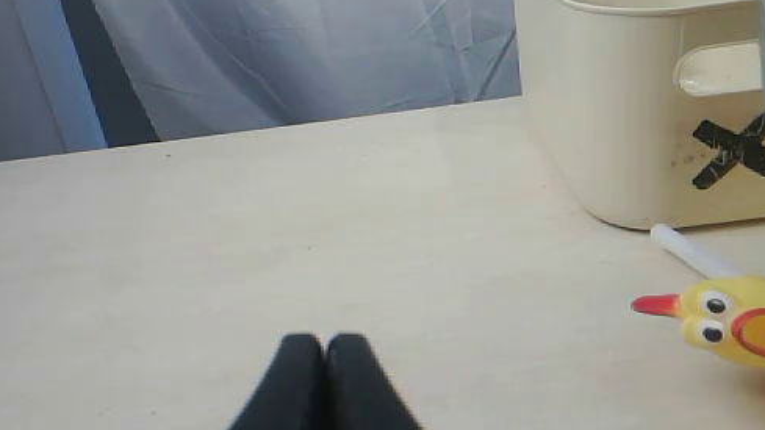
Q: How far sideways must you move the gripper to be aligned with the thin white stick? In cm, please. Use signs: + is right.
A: 20.4
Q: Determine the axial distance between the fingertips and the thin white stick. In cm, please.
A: 31.3
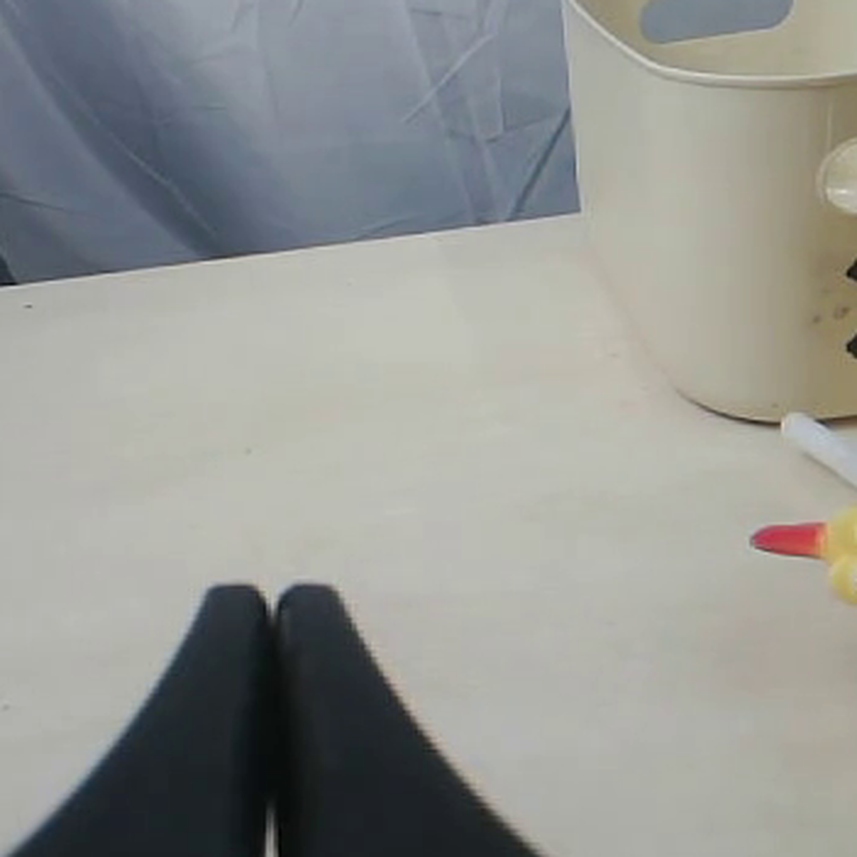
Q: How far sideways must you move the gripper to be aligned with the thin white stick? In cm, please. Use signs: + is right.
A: 20.3
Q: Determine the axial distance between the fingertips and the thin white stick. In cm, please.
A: 31.5
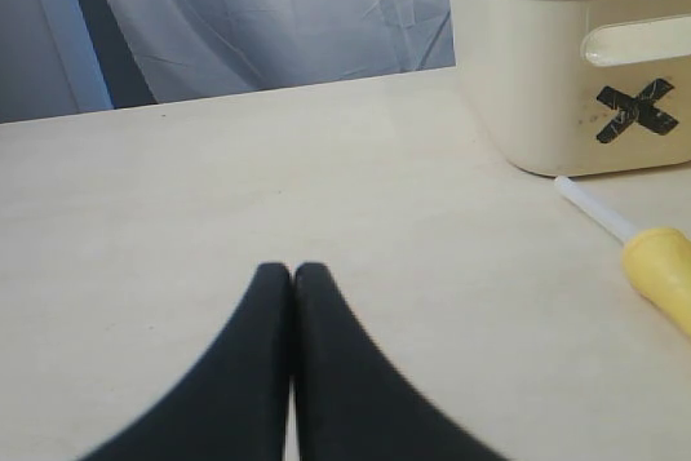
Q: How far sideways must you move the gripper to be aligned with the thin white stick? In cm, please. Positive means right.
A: 19.8
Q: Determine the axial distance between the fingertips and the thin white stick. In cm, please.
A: 30.9
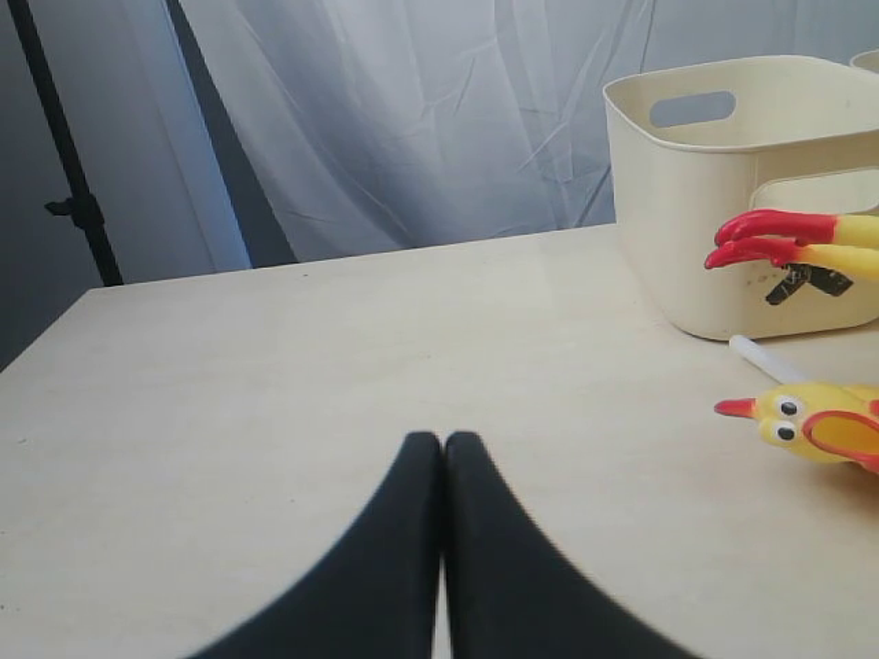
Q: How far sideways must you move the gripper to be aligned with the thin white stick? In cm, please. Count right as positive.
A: 20.3
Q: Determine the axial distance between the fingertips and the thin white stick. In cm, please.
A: 31.6
